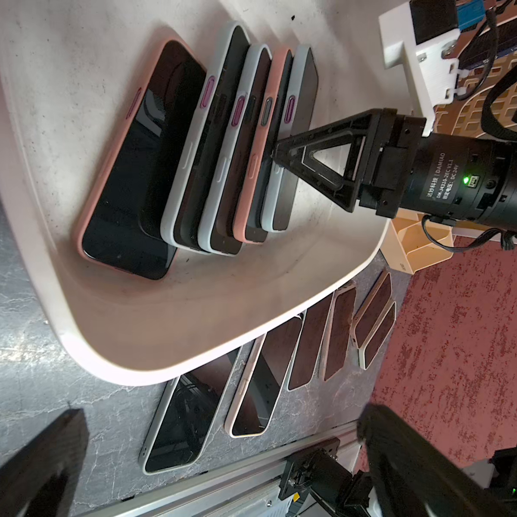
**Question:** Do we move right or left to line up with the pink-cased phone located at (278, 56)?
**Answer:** Aligning the TCP with the pink-cased phone located at (278, 56) requires a shift to the right.

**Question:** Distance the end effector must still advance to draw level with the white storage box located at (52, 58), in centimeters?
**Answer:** Depth-wise, along the approach, the white storage box located at (52, 58) lies in front of the fingers by 12.4 cm.

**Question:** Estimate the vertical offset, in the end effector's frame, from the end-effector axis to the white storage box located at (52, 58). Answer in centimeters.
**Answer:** For the arm to point straight at the white storage box located at (52, 58), its up/down shift in gripper coordinates is 10.7 cm up.

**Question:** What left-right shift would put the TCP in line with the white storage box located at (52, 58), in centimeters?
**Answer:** The left/right displacement of the white storage box located at (52, 58) relative to the tool tip is 9.5 cm to the left.

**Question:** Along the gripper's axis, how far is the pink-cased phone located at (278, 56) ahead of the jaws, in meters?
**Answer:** For the fingertips to be even with the pink-cased phone located at (278, 56), the arm must advance 0.217 m.

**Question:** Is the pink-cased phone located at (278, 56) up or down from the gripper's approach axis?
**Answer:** For pointing at the pink-cased phone located at (278, 56), the required vertical shift in the end effector's frame is up.

